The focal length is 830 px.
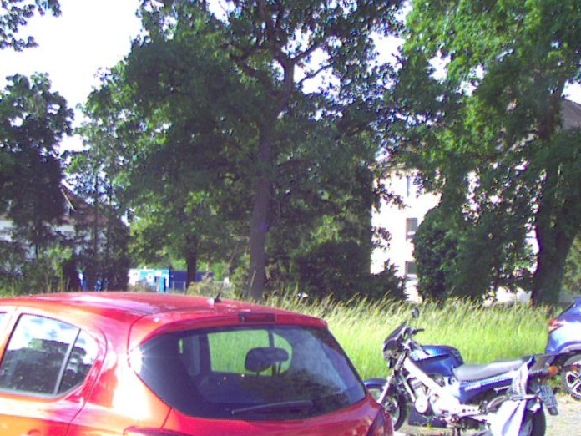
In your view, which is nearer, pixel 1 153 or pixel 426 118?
pixel 426 118

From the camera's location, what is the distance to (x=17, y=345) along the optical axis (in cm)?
399

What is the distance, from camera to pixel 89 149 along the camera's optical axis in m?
50.5

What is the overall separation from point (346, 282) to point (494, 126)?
29.3ft

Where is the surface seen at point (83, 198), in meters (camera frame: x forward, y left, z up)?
(50.21, 12.77, 1.17)

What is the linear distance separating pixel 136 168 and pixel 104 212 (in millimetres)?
22476

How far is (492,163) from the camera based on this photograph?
1623 inches

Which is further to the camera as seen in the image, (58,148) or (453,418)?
(58,148)

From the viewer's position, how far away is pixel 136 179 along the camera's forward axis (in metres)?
27.5

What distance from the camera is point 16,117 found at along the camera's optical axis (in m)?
54.2

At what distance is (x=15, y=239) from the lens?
1951 inches

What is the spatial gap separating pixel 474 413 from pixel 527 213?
24035 mm

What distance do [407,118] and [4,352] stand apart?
23.1 m

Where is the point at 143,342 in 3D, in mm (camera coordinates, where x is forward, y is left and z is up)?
(3359, 609, -494)

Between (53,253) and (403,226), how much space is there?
34.4m

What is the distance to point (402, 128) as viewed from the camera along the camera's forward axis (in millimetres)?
25742

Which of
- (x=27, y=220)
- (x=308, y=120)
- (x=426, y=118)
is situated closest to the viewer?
(x=308, y=120)

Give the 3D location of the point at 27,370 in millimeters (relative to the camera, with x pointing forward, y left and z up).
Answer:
(3983, 1314, -730)

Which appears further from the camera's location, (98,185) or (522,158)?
(98,185)

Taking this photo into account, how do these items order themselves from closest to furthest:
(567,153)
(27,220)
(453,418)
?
(453,418) < (567,153) < (27,220)

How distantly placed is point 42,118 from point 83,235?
26.5 feet

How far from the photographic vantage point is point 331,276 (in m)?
36.3

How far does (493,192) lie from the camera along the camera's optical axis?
3622 centimetres
